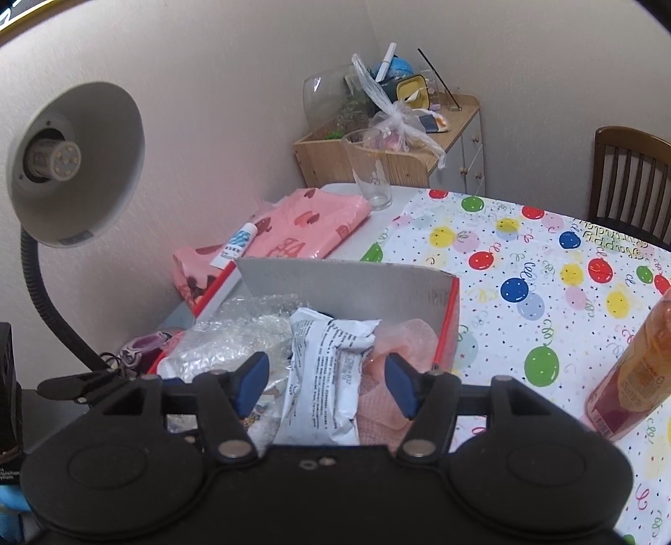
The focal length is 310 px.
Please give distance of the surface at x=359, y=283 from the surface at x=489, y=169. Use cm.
103.7 cm

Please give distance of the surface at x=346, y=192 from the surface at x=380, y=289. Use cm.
40.7 cm

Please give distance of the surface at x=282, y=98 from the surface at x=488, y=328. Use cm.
70.5 cm

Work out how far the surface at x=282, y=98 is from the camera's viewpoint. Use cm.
68.9 cm

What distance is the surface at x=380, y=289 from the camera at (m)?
0.334 m

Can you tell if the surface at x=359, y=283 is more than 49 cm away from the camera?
Nope

